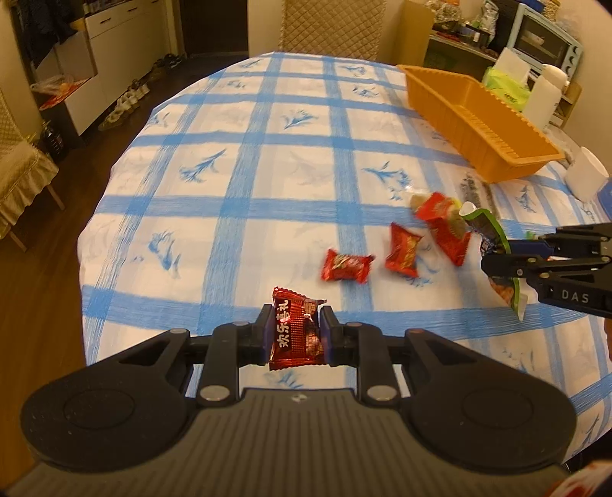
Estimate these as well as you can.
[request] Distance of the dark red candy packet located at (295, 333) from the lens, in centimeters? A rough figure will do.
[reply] Approx. 14 cm
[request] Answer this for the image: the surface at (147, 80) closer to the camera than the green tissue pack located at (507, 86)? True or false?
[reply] False
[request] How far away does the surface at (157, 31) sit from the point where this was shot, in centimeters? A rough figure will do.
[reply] Approx. 202 cm
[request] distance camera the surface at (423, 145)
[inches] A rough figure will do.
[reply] Approx. 15 in
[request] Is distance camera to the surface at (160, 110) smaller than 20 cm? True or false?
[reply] False
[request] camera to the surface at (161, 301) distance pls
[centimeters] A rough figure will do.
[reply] Approx. 22 cm
